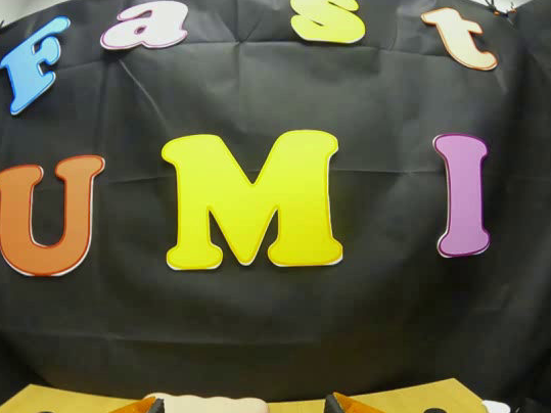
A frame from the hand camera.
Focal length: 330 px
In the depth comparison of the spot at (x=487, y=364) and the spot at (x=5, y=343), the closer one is the spot at (x=5, y=343).
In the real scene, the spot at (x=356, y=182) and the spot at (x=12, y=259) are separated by 30 inches, point to point.
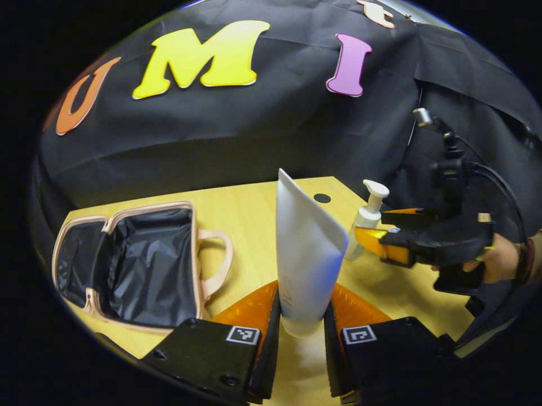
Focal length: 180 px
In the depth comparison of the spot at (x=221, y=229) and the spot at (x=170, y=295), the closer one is the spot at (x=170, y=295).
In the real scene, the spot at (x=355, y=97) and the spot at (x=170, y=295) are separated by 31 inches, point to point.
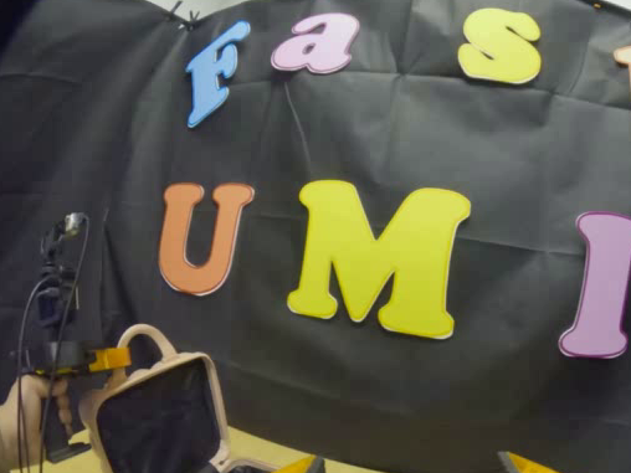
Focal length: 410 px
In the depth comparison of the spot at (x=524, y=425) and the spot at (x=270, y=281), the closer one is the spot at (x=524, y=425).
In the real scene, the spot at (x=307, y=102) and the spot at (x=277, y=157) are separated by 7 inches, point to point.
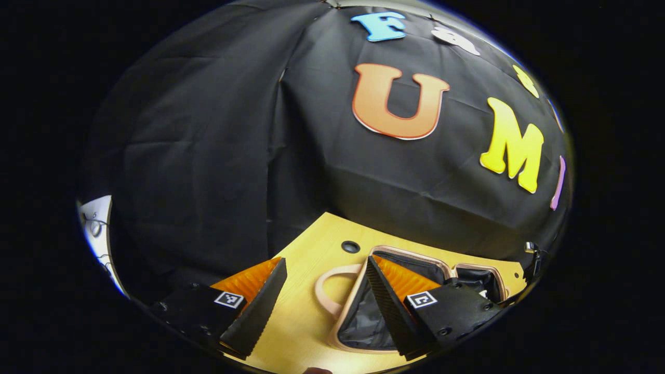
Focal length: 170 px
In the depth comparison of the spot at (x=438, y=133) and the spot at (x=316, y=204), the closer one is the spot at (x=438, y=133).
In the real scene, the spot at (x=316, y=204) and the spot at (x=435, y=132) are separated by 19 inches, point to point.
